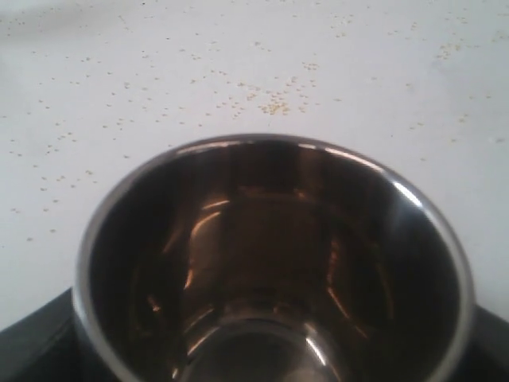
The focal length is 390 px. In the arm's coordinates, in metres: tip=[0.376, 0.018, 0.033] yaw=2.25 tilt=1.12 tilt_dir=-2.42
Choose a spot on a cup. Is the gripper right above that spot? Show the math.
Cup: pixel (271, 263)
Where the gripper would land: (260, 292)
Gap right in the image: about 0.004 m
Gap up in the image: about 0.005 m
Image right, in the arm's axes = (cos(yaw), sin(yaw)) = (cos(2.25), sin(2.25)) = (-0.628, 0.778)
Image up, in the arm's axes = (-sin(yaw), cos(yaw)) = (-0.778, -0.628)
Move = gap right * image right + gap up * image up = 0.004 * (-0.628, 0.778) + 0.005 * (-0.778, -0.628) = (-0.006, 0.000) m
Goal = tip + move = (0.376, 0.018) + (-0.006, 0.000) = (0.370, 0.018) m
Distance to move = sqrt((-0.006)^2 + 0.000^2) = 0.006 m
Lined up (within 0.02 m)? 0.006 < 0.02, so yes
